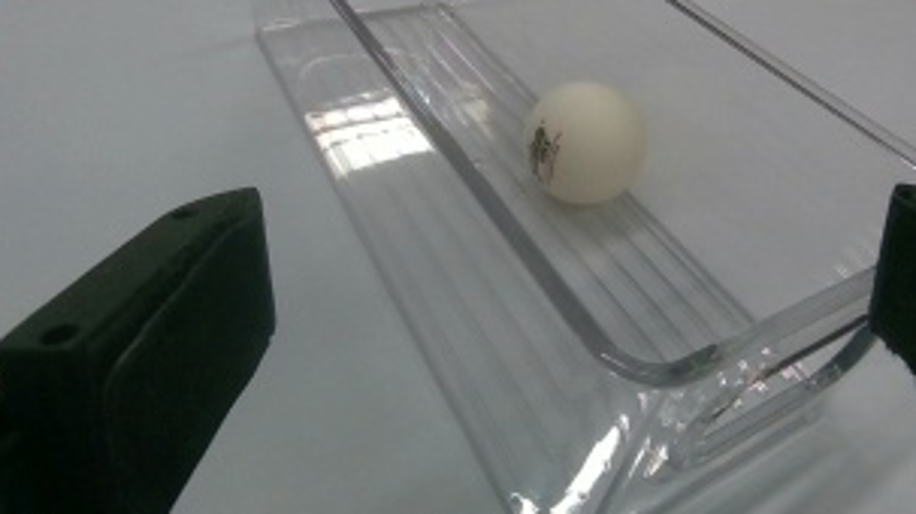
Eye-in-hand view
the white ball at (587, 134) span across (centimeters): 3.7
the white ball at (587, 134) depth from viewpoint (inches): 7.9
